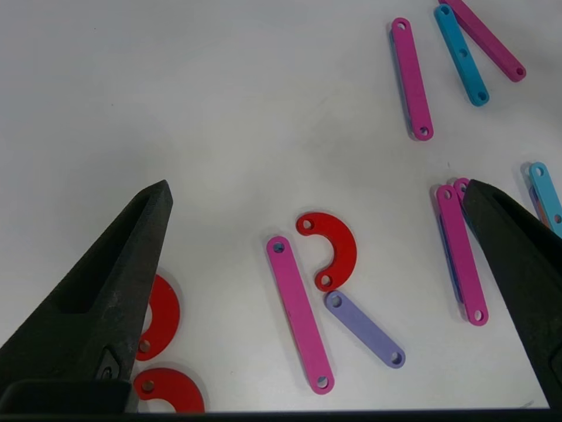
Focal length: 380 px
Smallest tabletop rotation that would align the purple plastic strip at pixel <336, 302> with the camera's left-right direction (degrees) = 44
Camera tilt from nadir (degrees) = 15
